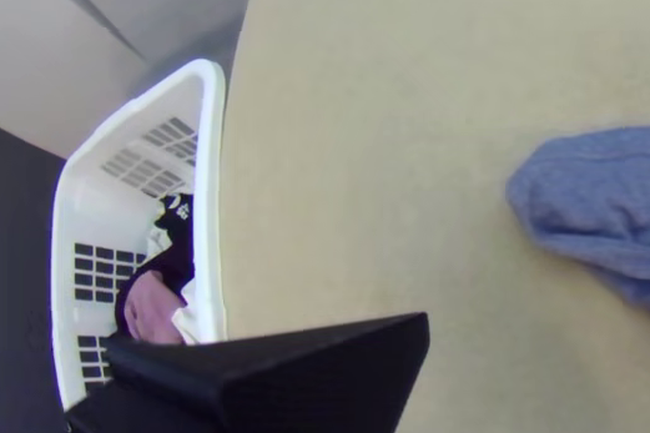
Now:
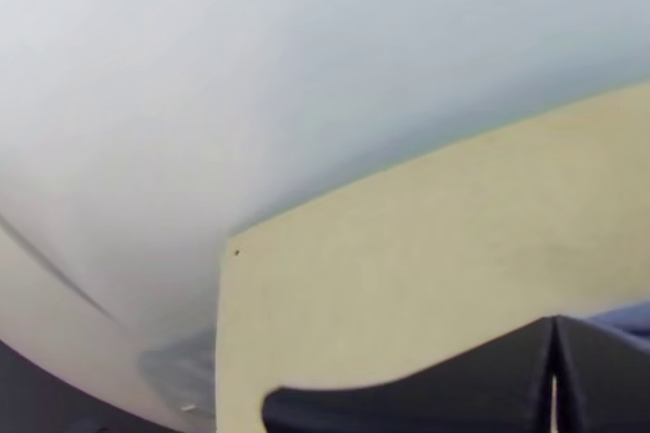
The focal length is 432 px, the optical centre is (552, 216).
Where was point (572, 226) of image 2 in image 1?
out of view
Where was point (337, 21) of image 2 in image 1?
out of view
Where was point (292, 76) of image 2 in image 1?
out of view
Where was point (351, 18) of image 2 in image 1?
out of view
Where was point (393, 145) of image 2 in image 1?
out of view
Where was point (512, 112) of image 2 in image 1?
out of view
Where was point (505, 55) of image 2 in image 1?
out of view
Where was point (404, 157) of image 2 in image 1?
out of view
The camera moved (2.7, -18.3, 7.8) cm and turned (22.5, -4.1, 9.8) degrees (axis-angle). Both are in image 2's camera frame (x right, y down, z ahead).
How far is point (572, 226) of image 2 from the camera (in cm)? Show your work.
Same point in image 1: out of view, so can't triangulate
Depth by eye ≈ 33.9 cm
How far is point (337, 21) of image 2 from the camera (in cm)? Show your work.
Same point in image 1: out of view, so can't triangulate
Depth by eye ≈ 29.6 cm
